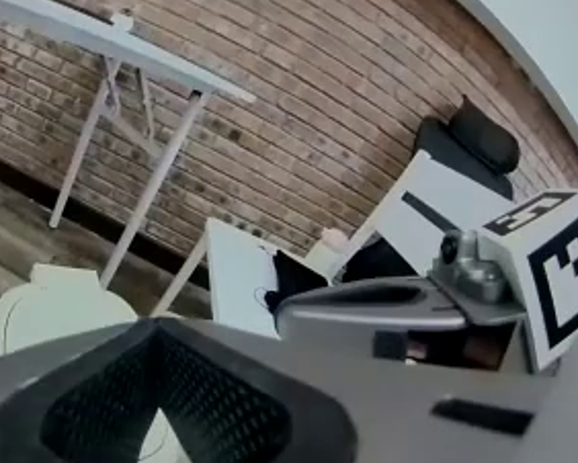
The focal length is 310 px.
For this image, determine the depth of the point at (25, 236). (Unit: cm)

79.1 cm

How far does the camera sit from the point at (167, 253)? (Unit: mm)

1173 mm

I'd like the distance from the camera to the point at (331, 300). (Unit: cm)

21.0 cm

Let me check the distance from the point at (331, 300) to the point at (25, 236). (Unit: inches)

41.6 in

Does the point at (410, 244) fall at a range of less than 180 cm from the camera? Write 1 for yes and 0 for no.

1

